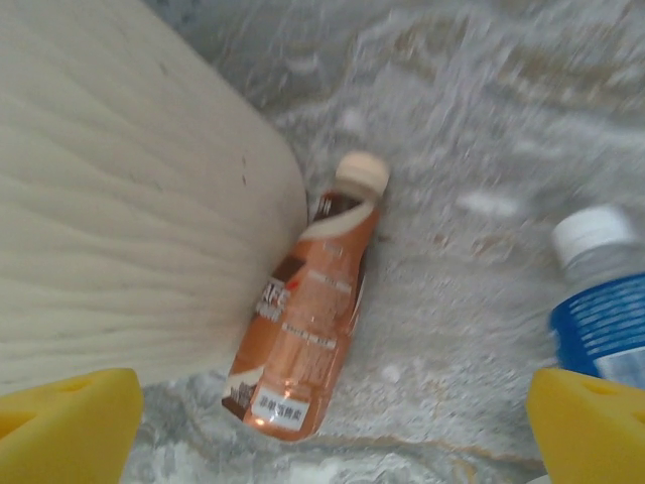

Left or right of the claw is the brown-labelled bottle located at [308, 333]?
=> left
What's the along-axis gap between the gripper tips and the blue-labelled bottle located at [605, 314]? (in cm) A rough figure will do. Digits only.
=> 5
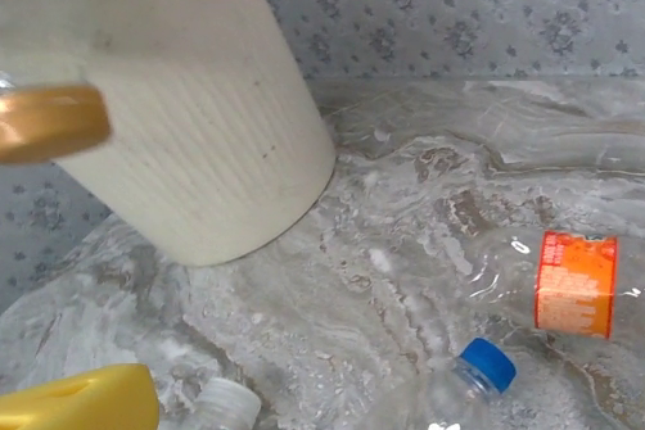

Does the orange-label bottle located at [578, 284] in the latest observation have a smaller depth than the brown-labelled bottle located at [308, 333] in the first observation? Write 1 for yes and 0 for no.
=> 0
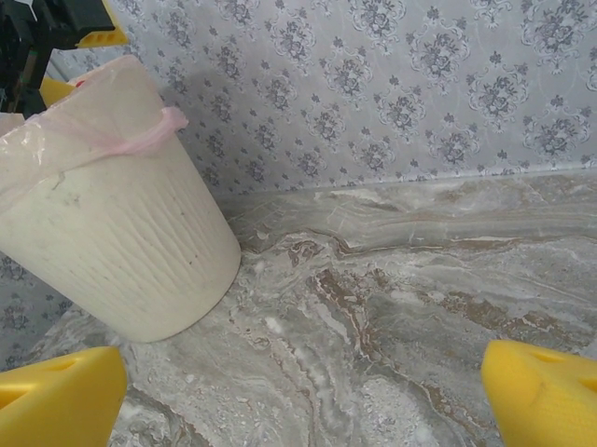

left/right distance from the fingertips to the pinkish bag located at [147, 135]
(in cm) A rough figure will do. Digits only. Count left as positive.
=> 16
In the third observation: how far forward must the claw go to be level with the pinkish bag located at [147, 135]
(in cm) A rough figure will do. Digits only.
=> 32
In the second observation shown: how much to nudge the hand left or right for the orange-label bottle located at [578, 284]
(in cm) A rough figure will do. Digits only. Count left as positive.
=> -10
